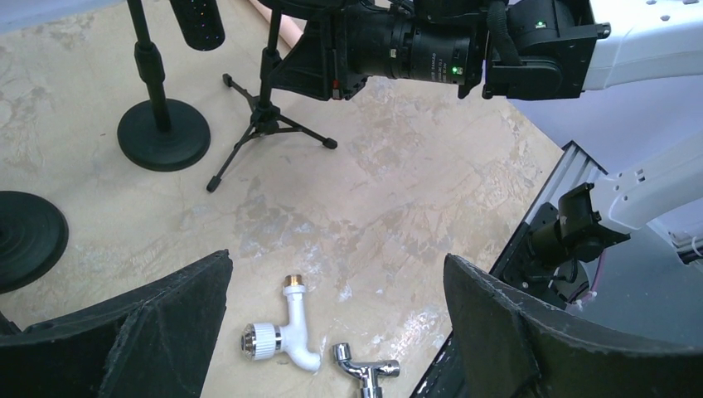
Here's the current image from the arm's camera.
Looking at the picture, is the microphone at (203, 33) down or up from the shock-mount tripod at (264, 119)? Just say which.
Answer: up
Would the gripper need to travel left to come in line with the shock-mount tripod at (264, 119), which stays still?
Answer: yes
If we drive the gripper forward 50 cm, do the fingertips stop short of the point where they'd be even with the shock-mount tripod at (264, 119)?
Answer: no
Would shifting the microphone at (203, 33) to the right be the way to align it with the stationary gripper?
Answer: yes
